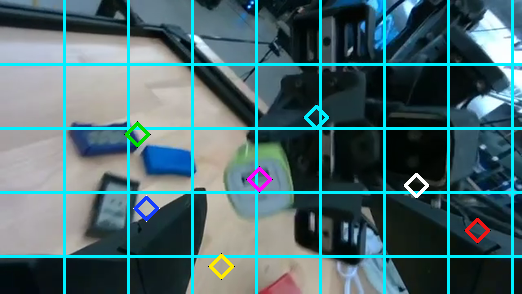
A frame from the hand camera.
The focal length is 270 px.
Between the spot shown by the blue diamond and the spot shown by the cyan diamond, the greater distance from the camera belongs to the spot shown by the blue diamond.
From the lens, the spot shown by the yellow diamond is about 11 inches away.
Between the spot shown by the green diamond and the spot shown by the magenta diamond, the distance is 11 inches.
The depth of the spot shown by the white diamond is 7 inches.
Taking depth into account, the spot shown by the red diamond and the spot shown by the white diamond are 4 inches apart.
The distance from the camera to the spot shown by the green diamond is 13 inches.
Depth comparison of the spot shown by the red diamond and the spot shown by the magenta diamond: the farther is the spot shown by the magenta diamond.
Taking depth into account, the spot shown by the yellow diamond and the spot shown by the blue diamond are 4 inches apart.
